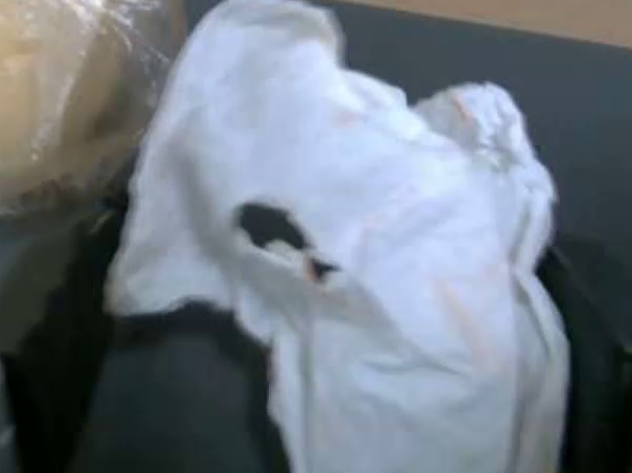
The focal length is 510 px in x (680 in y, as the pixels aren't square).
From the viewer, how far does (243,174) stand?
8.5 centimetres

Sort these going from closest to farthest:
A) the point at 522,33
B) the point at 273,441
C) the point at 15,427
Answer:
the point at 15,427 < the point at 273,441 < the point at 522,33

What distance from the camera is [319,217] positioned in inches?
3.23

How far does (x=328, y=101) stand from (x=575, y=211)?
88 mm

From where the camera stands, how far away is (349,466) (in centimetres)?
7.9

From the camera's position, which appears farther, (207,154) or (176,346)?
(176,346)

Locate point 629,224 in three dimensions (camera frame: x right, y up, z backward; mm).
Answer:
(81, 2, -142)

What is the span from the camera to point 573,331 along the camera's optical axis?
0.314 feet

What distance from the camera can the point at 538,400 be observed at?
84mm

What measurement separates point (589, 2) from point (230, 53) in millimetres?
177

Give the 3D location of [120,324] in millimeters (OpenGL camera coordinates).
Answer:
(-43, -15, -110)

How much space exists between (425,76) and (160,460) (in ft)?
0.393

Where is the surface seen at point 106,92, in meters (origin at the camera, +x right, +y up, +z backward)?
(-0.045, 0.024, -0.108)

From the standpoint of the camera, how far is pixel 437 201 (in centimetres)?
8.3

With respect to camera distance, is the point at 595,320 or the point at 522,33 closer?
the point at 595,320

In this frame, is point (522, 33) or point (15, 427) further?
point (522, 33)

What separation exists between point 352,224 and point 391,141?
0.012m

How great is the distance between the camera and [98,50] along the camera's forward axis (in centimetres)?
10.4

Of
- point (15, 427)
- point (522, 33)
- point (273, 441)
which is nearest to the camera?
point (15, 427)

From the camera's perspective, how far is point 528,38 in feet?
0.618

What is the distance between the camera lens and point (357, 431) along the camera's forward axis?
0.257 feet

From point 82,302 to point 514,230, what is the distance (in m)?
0.077
